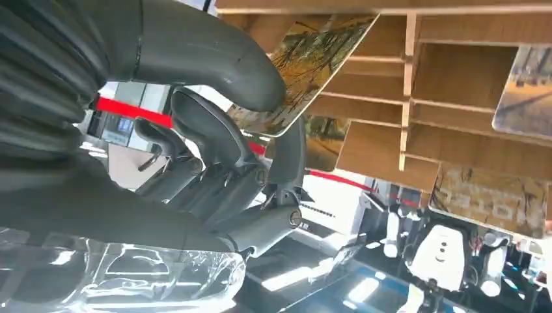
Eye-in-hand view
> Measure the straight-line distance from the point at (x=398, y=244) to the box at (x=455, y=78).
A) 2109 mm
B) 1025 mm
A)
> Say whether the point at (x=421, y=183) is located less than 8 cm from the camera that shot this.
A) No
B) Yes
A)
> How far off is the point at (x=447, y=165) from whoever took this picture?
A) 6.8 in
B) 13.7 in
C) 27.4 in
A)
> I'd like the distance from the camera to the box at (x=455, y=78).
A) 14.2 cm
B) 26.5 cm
A)
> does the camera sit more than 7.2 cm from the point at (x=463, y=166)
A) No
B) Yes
B)
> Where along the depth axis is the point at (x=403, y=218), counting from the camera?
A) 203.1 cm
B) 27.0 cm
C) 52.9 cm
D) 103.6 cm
A)
